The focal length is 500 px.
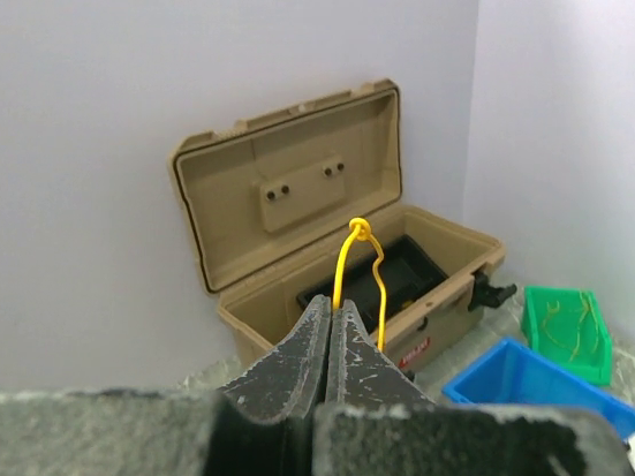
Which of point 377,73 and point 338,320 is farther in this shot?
point 377,73

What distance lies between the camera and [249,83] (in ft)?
2.419

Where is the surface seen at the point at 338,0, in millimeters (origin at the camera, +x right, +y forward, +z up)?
(33, 765, 362)

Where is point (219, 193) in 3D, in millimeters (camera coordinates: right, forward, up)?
(-143, 751, 66)

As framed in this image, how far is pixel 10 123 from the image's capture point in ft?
1.968

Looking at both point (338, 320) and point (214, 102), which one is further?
point (214, 102)

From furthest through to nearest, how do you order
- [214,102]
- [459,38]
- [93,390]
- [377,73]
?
[459,38]
[377,73]
[93,390]
[214,102]

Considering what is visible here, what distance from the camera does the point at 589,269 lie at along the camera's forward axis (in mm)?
916

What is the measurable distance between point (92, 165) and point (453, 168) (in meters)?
0.719

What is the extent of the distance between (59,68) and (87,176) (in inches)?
5.31

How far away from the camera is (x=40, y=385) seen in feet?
2.441

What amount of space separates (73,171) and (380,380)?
665 mm

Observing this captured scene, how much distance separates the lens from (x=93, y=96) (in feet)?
2.080

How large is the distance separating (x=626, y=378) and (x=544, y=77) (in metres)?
0.538

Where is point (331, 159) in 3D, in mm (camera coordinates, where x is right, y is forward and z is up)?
(26, 861, 134)

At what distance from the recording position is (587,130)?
831 millimetres

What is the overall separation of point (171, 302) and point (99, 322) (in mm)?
106

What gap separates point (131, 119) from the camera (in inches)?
26.33

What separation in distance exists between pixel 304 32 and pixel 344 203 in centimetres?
30.6

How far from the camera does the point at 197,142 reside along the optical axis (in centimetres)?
67.7

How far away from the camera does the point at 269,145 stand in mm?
780

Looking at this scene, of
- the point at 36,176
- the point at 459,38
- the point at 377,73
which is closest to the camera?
the point at 36,176

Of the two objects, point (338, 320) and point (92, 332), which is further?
point (92, 332)
